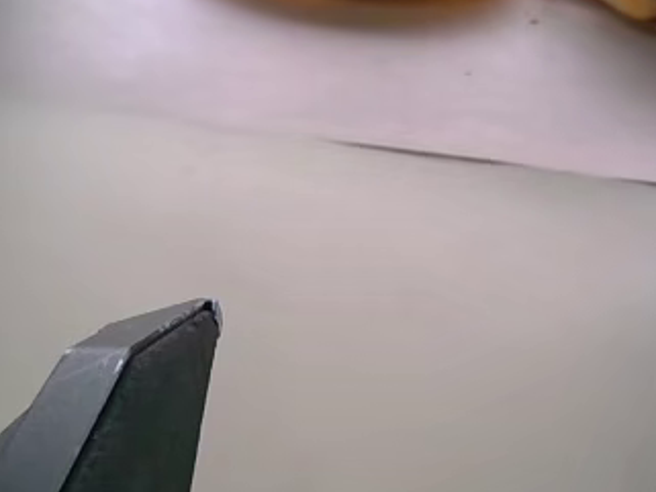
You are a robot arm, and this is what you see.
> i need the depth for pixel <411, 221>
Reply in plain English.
Pixel <411, 221> sits 26.2 cm from the camera.
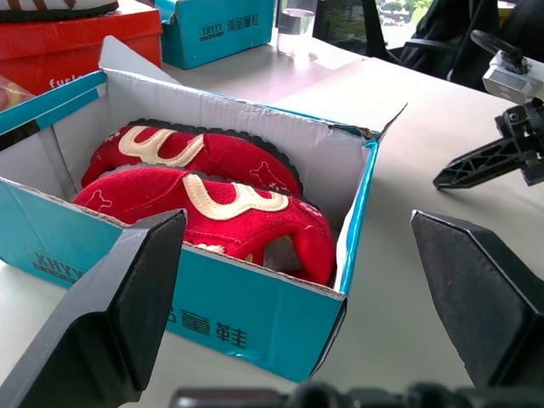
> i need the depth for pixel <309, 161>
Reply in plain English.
Pixel <309, 161> sits 22.0 cm from the camera.
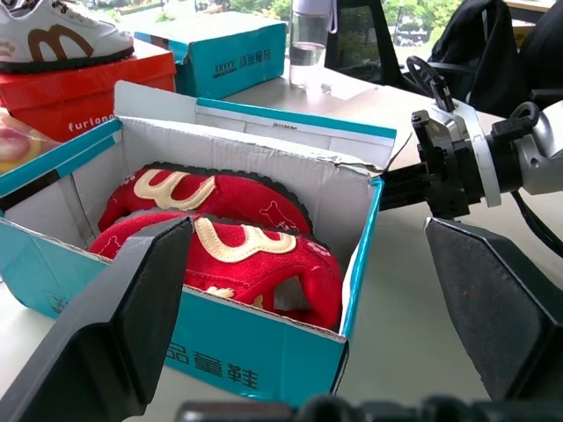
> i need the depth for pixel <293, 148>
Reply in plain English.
Pixel <293, 148> sits 22.9 cm from the camera.
